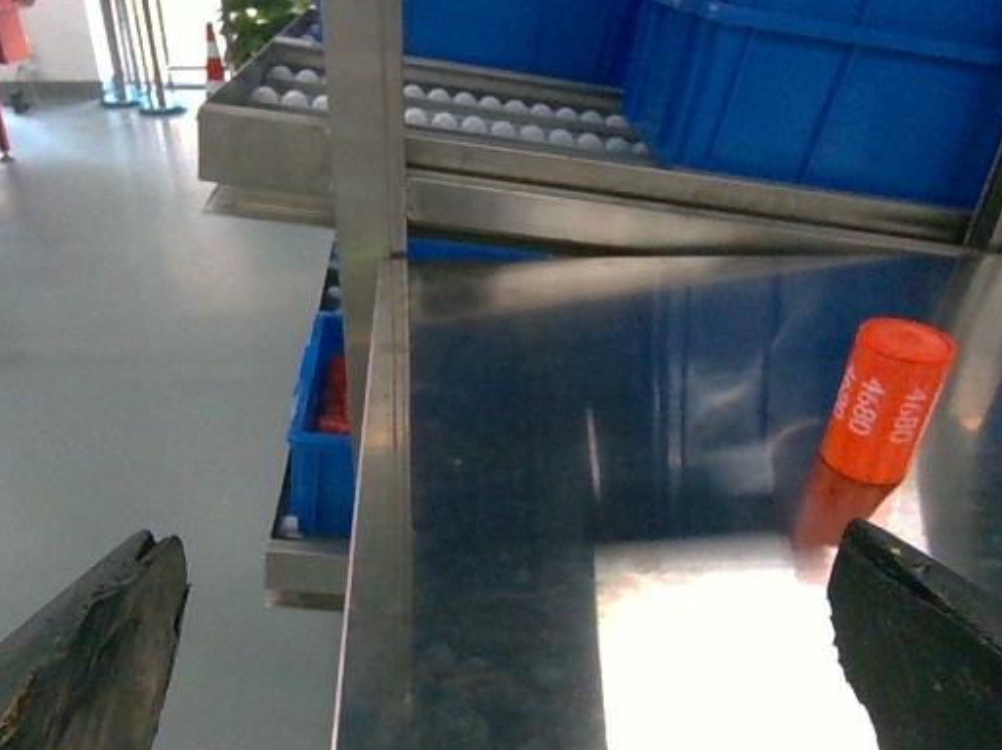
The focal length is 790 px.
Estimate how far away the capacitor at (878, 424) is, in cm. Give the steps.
Physical size ≈ 9.3 cm
Edge pixels: (860, 481), (913, 321)
Size in pixels = √((913 − 860)² + (481 − 321)²) = 169 px
Depth = focal length × physical size / size in pixels = 790 × 9.3 / 169 = 43.5 cm
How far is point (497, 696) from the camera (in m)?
0.32
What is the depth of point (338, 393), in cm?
120.8
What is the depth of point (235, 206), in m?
0.76
